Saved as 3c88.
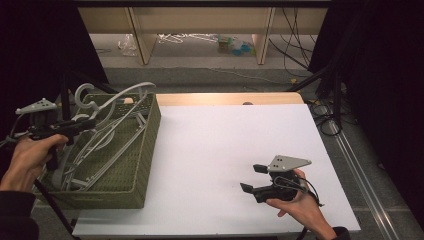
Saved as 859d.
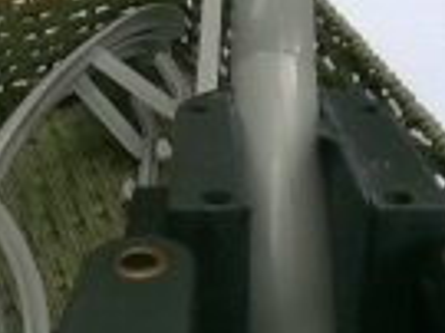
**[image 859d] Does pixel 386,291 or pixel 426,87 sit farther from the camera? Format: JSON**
{"result": "pixel 426,87"}

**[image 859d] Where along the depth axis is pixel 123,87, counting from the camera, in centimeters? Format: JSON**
{"result_cm": 36.5}

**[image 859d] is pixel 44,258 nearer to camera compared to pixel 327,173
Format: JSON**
{"result": false}

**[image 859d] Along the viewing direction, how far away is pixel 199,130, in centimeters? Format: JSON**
{"result_cm": 9.5}

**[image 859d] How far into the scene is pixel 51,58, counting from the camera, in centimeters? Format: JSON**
{"result_cm": 35.9}

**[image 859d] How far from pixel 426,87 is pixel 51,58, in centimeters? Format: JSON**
{"result_cm": 22.1}

